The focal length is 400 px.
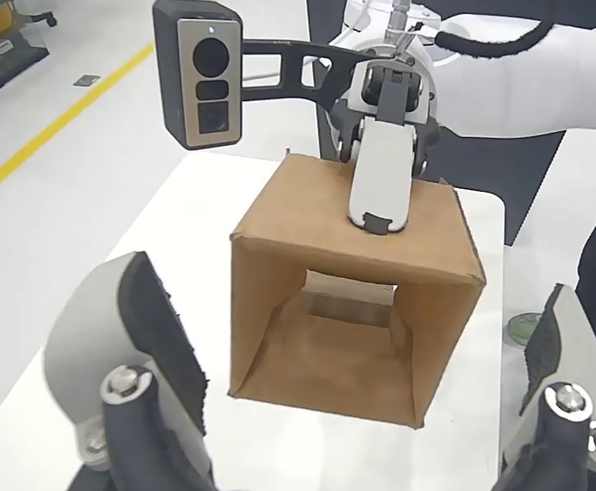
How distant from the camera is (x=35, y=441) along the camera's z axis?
0.475 metres

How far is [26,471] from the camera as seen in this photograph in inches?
17.86

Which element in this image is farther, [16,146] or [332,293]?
[16,146]

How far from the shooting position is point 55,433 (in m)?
0.479

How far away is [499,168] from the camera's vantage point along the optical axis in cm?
113.3

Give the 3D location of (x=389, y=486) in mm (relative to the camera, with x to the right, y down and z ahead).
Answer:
(95, 255, 390)

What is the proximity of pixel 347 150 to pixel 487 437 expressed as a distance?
0.402 meters

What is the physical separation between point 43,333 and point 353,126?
1500 mm

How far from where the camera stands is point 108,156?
76.63 inches

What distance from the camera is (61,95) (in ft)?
7.699

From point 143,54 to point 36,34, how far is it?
0.789 m

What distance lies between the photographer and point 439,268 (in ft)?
0.379

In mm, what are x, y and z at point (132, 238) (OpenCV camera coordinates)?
(-261, -10, 665)

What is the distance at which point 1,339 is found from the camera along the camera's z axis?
4.469 ft

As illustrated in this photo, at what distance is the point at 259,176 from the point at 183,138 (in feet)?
1.684

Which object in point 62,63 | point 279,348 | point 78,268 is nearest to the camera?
point 279,348

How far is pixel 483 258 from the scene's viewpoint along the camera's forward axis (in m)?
0.555

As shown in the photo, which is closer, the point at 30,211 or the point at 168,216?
the point at 168,216

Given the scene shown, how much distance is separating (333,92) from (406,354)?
0.558ft

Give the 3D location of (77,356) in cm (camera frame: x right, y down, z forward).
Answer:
(-4.6, 2.3, 8.7)

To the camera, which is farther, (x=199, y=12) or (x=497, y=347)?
(x=497, y=347)

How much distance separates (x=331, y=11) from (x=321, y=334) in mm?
1051

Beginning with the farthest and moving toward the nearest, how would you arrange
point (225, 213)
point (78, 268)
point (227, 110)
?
point (78, 268), point (225, 213), point (227, 110)
